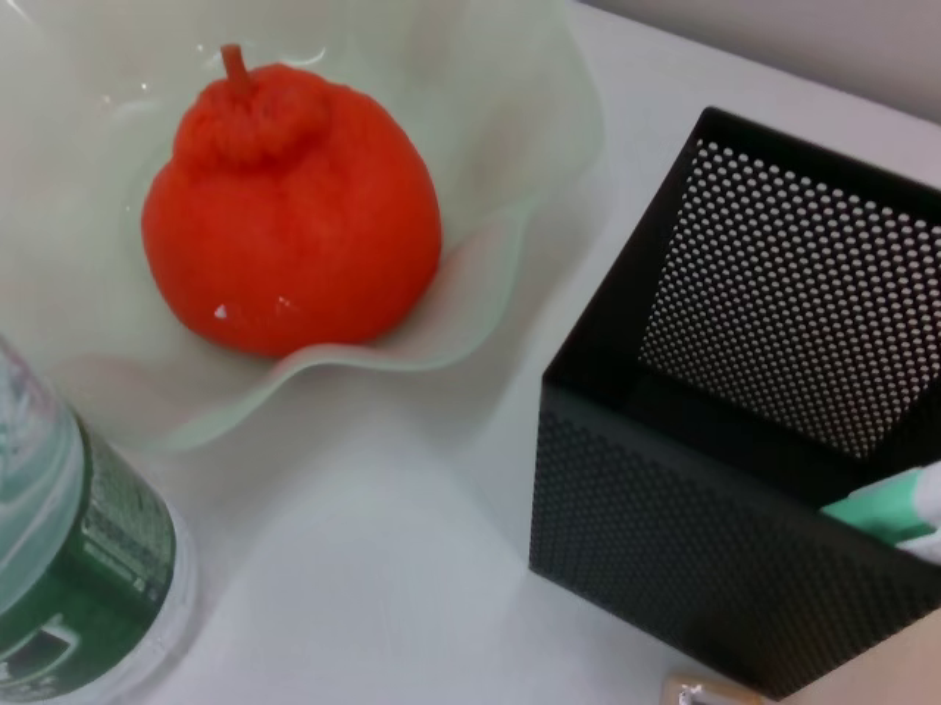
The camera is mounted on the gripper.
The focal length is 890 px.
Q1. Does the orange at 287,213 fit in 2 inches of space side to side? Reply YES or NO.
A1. NO.

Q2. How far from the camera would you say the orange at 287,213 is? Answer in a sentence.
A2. The z-distance from the camera to the orange at 287,213 is 9.4 inches.

